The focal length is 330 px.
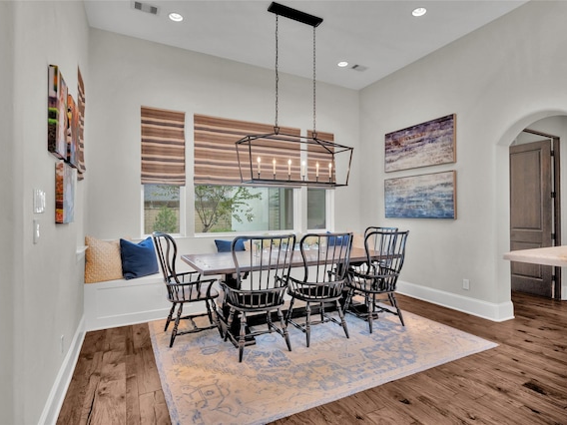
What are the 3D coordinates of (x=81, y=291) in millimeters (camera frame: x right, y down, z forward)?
(-1979, 778, 3313)

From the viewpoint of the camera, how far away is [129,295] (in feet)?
11.7

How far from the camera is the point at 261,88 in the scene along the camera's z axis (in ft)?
15.8

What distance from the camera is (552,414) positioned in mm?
1895

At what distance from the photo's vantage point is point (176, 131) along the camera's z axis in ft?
14.1

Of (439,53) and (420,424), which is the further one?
(439,53)

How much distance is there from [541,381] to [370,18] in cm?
363

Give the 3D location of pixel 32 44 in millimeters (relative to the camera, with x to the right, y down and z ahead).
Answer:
(-1209, -811, 1635)

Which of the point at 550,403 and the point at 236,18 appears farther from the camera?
the point at 236,18

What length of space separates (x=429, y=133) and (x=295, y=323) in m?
2.99

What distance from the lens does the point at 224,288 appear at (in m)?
2.88

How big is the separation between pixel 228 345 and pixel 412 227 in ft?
9.88

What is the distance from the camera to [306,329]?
294 cm

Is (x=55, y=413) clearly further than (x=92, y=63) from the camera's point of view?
No

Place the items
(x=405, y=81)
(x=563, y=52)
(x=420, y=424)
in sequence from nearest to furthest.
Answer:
1. (x=420, y=424)
2. (x=563, y=52)
3. (x=405, y=81)

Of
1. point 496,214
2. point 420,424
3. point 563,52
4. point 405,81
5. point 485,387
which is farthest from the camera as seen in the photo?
point 405,81

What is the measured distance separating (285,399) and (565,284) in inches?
169

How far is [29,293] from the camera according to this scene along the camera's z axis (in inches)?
62.3

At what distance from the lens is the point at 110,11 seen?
3.53 metres

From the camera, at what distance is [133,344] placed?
9.99 ft

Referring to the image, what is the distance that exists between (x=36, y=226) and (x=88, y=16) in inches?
121

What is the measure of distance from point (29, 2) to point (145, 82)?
8.72 ft

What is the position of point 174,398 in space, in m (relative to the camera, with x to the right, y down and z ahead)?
(-0.70, 1.19, 2.15)
